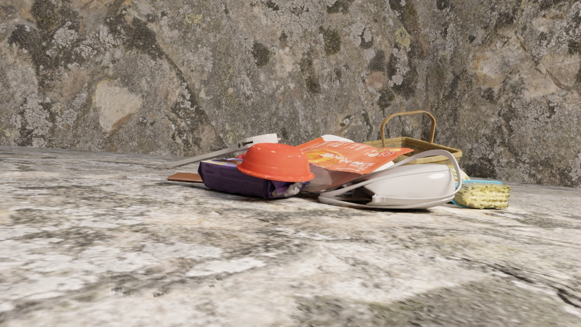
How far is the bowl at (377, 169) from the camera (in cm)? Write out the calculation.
Edge pixels: (343, 187), (393, 162)
Physical span ≈ 11.9 cm
Apparent span = √((393 - 343)² + (187 - 162)²) = 56 px
Focal length ≈ 420 px
Distance = focal length × physical span / apparent span = 420 × 11.9 / 56 = 89.2 cm
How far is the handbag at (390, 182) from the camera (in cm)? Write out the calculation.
Edge pixels: (321, 202), (455, 158)
Physical span ≈ 24.5 cm
Apparent span = √((455 - 321)² + (202 - 158)²) = 141 px
Distance = focal length × physical span / apparent span = 420 × 24.5 / 141 = 73.0 cm
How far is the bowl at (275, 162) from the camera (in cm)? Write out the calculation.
Edge pixels: (237, 166), (314, 175)
Physical span ≈ 12.9 cm
Apparent span = √((314 - 237)² + (175 - 166)²) = 78 px
Distance = focal length × physical span / apparent span = 420 × 12.9 / 78 = 69.5 cm
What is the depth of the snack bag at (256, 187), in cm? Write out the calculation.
Edge pixels: (197, 169), (304, 186)
Physical span ≈ 20.2 cm
Apparent span = √((304 - 197)² + (186 - 169)²) = 108 px
Distance = focal length × physical span / apparent span = 420 × 20.2 / 108 = 78.6 cm
